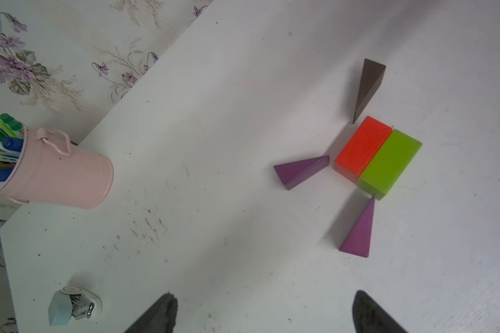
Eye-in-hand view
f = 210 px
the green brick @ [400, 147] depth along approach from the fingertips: 13.9 cm
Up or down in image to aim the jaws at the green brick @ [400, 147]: Up
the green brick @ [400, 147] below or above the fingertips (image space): Above
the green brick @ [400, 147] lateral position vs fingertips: Right 13.5 cm
